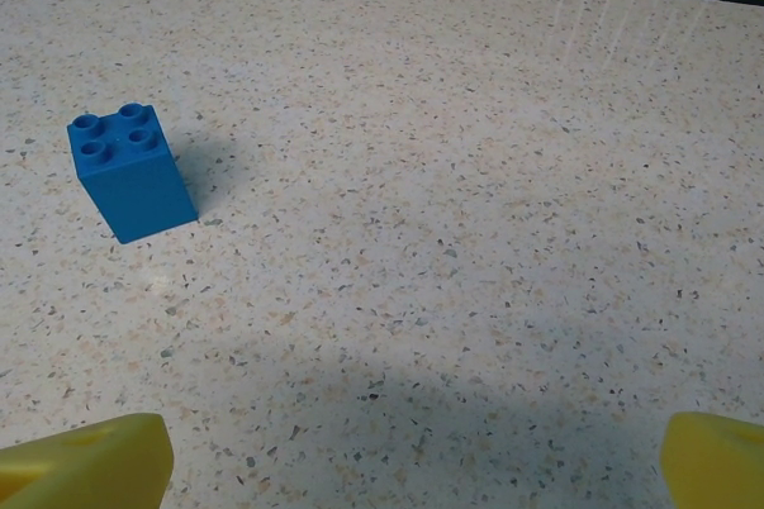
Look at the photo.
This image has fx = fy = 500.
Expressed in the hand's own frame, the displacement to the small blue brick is 10.3 centimetres to the left, 2.0 centimetres up and 10.4 centimetres forward.
